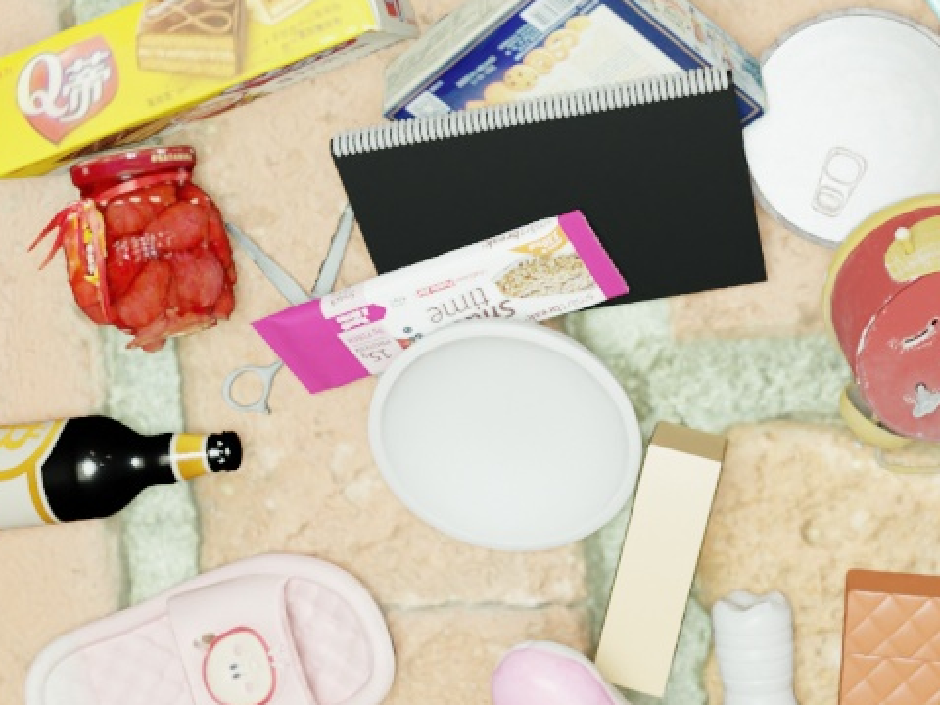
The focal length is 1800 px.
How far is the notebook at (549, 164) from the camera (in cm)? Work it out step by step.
Opposite edges: (361, 236), (747, 172)
Physical size ≈ 20.7 cm
Size in the image = √((747 - 361)² + (236 - 172)²) = 391 px
Distance from the camera = focal length × physical size / size in the image = 1800 × 20.7 / 391 = 95.3 cm
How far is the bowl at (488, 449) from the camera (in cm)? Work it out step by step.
Opposite edges: (367, 432), (641, 432)
Physical size ≈ 15.0 cm
Size in the image = 641 - 367 = 274 px
Distance from the camera = focal length × physical size / size in the image = 1800 × 15.0 / 274 = 98.5 cm
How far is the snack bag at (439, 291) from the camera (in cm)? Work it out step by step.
Opposite edges: (279, 357), (604, 247)
Physical size ≈ 18.6 cm
Size in the image = √((604 - 279)² + (357 - 247)²) = 343 px
Distance from the camera = focal length × physical size / size in the image = 1800 × 18.6 / 343 = 97.6 cm
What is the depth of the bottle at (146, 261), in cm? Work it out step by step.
Opposite edges: (79, 163), (159, 348)
Physical size ≈ 11.2 cm
Size in the image = √((159 - 79)² + (348 - 163)²) = 202 px
Distance from the camera = focal length × physical size / size in the image = 1800 × 11.2 / 202 = 99.8 cm
